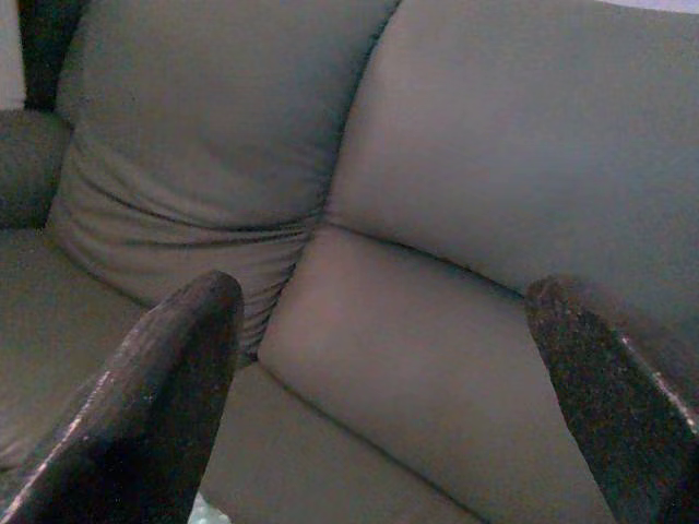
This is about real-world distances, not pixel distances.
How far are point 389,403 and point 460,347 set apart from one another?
0.118 metres

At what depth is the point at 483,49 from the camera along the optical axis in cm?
51.9

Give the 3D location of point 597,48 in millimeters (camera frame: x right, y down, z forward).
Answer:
(265, -219, 471)

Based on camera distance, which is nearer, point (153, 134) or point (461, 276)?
point (461, 276)

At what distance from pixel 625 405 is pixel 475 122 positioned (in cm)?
49.1

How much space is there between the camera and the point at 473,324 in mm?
556

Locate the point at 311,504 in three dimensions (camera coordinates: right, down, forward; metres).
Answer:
(-0.042, 0.286, 0.505)

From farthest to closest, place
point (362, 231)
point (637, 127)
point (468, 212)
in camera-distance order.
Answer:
1. point (362, 231)
2. point (468, 212)
3. point (637, 127)

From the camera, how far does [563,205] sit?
479 millimetres

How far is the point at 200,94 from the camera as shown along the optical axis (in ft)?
2.092

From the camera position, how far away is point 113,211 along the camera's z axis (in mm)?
746

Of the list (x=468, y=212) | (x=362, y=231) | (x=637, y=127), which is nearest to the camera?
(x=637, y=127)

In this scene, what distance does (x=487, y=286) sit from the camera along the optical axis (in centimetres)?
56.3

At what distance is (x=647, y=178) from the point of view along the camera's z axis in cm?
44.4

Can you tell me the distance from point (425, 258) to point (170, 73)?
0.456 meters

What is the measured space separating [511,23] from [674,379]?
21.70 inches

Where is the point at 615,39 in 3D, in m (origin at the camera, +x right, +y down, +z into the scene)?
(0.281, -0.226, 0.468)

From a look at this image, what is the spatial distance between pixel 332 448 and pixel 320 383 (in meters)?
0.087

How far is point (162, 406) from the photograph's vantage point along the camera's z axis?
6.2 centimetres

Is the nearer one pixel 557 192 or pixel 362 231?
pixel 557 192

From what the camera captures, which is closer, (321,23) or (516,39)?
(516,39)

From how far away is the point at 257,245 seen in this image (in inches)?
27.42
